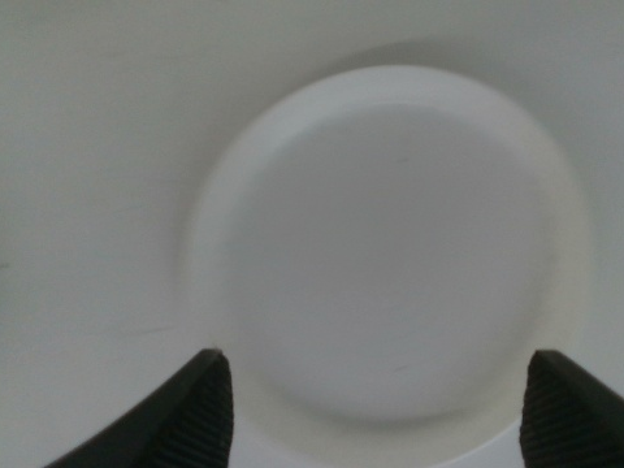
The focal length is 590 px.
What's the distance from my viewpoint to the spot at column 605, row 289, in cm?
26.5 centimeters
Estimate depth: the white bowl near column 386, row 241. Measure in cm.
29.1 centimeters
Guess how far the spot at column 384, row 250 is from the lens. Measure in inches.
11.4 inches
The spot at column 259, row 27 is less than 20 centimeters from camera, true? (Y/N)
N
